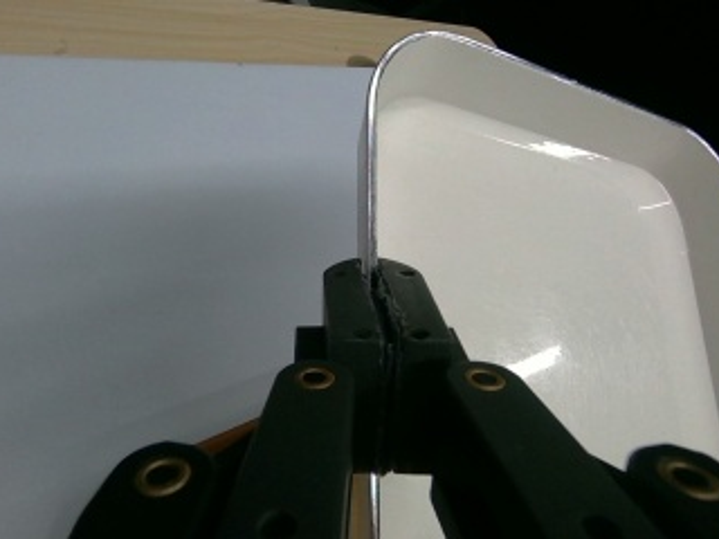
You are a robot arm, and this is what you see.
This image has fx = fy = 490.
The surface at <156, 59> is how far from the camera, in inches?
12.9
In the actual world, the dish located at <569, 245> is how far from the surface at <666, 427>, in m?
0.068
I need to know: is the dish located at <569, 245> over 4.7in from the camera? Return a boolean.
True
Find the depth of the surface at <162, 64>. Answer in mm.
307
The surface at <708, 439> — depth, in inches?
6.8
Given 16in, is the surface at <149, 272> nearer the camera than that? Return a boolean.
True
